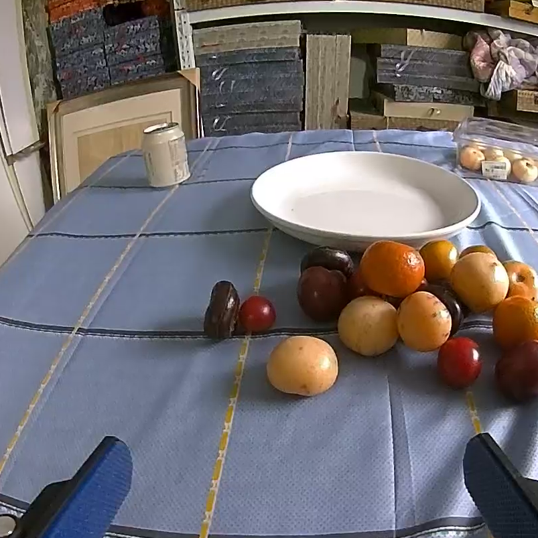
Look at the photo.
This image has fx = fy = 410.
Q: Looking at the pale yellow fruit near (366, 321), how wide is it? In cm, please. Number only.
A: 4.1
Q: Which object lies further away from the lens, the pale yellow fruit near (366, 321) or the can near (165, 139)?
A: can
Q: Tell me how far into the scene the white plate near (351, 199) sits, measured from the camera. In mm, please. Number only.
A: 476
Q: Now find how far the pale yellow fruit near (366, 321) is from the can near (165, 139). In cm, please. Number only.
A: 41.7
